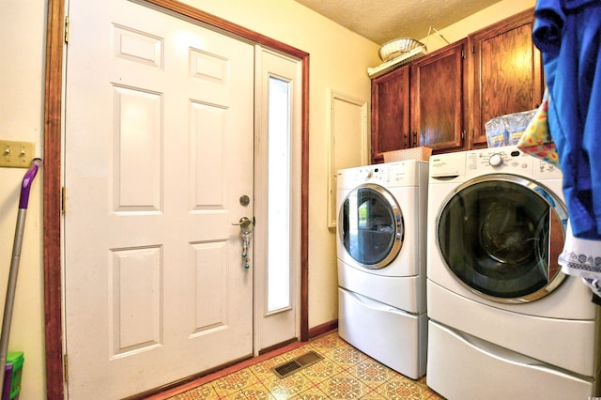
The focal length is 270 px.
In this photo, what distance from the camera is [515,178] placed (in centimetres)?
110

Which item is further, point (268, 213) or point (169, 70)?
point (268, 213)

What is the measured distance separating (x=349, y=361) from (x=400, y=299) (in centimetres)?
54

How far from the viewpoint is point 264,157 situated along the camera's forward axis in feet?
5.71

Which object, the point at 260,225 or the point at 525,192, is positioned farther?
the point at 260,225

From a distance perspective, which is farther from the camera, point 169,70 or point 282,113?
point 282,113

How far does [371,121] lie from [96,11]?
190 centimetres

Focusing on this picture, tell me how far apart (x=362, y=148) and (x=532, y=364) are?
5.45 ft

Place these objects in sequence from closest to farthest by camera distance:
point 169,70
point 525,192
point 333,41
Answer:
1. point 525,192
2. point 169,70
3. point 333,41

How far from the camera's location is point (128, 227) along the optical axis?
1339mm

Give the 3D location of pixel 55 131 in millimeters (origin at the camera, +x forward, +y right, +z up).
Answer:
(1168, -1059, 295)

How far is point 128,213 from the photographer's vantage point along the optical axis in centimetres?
134

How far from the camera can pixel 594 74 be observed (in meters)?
0.51

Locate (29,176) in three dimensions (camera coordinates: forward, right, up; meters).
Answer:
(1.07, -1.08, 0.10)

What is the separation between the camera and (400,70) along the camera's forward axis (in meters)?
2.08

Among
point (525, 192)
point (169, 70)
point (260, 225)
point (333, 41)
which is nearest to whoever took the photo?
point (525, 192)

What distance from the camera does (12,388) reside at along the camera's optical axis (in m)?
1.06

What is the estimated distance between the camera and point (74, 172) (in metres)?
1.23

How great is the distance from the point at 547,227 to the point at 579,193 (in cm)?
66

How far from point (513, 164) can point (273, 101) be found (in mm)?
1376

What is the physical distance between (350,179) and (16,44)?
1757 millimetres

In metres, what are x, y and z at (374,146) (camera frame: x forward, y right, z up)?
(2.29, 0.63, 0.46)

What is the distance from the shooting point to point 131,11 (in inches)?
52.8
